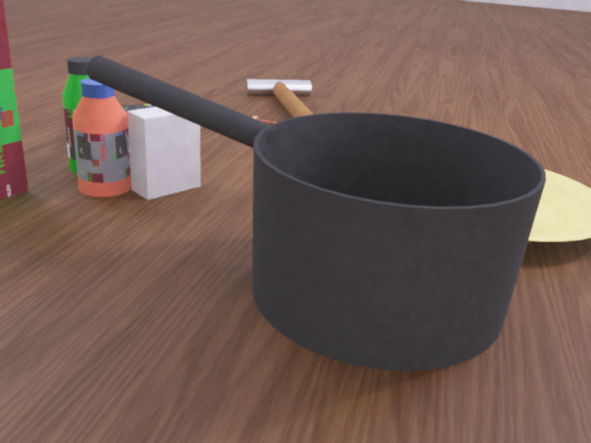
Who's farther from the camera here, the bottle located at 101,142 or the pot located at 369,250?

bottle

What's the range from the camera to the hammer located at 282,93, in inches? Leave out the unit.

37.5

Which one is closer to the lens, the box located at 162,153 or the spot at 278,263, in this image?

spot at 278,263

Let me know whether the spot at 462,165 is farther from the camera than 10 inches.

yes

